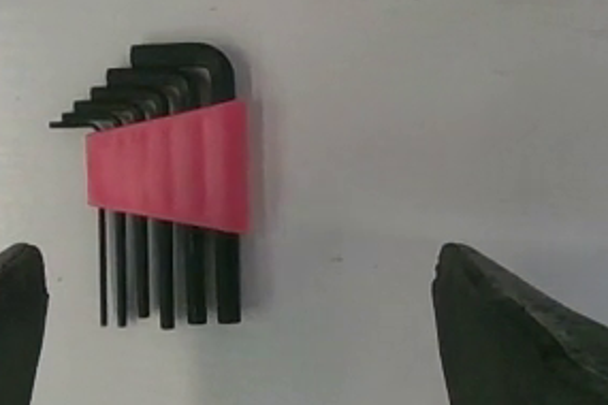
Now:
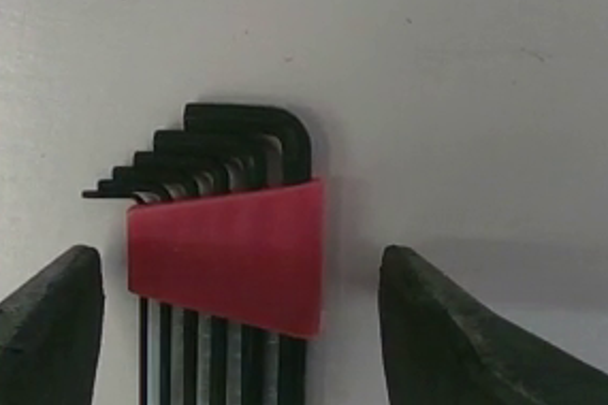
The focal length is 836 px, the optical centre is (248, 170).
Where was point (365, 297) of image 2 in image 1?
[286, 196]
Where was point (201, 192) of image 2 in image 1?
[146, 117]
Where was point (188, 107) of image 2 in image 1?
[133, 49]
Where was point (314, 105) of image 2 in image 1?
[236, 41]
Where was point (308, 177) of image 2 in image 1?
[232, 99]
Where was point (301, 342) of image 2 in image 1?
[234, 236]
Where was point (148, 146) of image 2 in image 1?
[102, 81]
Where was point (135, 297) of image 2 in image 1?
[94, 209]
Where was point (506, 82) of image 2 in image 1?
[387, 15]
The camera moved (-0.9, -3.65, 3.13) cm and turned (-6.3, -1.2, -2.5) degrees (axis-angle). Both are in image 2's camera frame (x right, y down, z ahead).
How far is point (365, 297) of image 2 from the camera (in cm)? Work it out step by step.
In image 1: (286, 196)
Lens distortion: small
Without the rotation = (286, 196) rotated by (6.3, 1.2, 2.5) degrees = (305, 106)
Disparity in y = 106 − 297 = -191 px
Pixels from centre = 106 − 170 = -64 px
Depth = (focal length × move down − pixels from centre × move ahead) ÷ disparity = (836 × (-3.65) − (-64) × 3.13) ÷ (-191) = (-3051.4 − (-200.32)) ÷ (-191) = -2851.08 ÷ (-191) = 14.9 cm
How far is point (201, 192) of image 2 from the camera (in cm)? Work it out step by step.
In image 1: (146, 117)
Lens distortion: small
Without the rotation = (146, 117) rotated by (6.3, 1.2, 2.5) degrees = (167, 20)
Disparity in y = 20 − 192 = -172 px
Pixels from centre = 20 − 170 = -150 px
Depth = (focal length × move down − pixels from centre × move ahead) ÷ disparity = (836 × (-3.65) − (-150) × 3.13) ÷ (-172) = (-3051.4 − (-469.5)) ÷ (-172) = -2581.9 ÷ (-172) = 15.0 cm
